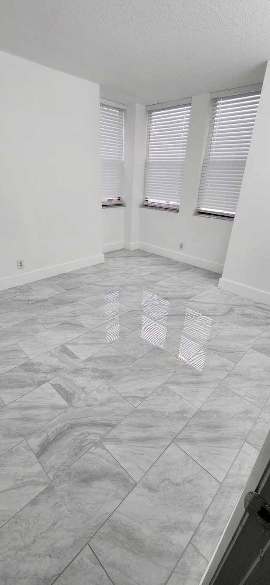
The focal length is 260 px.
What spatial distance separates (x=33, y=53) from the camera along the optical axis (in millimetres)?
2543

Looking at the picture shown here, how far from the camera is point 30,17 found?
77.2 inches

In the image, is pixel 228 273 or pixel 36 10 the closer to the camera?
pixel 36 10

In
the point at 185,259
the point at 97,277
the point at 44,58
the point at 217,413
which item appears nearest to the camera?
the point at 217,413

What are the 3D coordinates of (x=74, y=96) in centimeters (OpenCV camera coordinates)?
(-76, -243, 323)

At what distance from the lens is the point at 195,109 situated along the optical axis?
363 centimetres

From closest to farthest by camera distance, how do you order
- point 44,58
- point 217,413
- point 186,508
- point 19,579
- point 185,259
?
1. point 19,579
2. point 186,508
3. point 217,413
4. point 44,58
5. point 185,259

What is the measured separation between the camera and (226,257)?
338cm

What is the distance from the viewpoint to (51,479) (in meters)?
1.27

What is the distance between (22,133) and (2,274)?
1628mm

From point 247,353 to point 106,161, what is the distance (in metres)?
3.71

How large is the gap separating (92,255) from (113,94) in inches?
91.2

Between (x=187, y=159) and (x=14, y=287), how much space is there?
3104mm

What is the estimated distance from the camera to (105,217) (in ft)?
15.1

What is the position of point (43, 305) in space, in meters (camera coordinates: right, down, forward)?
(-1.03, 0.14, 2.91)

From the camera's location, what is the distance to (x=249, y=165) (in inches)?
113

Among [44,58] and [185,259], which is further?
[185,259]

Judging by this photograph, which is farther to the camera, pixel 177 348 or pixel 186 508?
pixel 177 348

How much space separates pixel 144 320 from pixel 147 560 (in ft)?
6.05

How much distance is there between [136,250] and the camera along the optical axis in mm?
5086

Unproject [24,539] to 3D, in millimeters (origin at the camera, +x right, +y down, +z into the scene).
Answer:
(-449, 1003, 1054)

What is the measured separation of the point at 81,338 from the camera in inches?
92.4

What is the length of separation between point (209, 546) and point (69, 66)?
406 cm
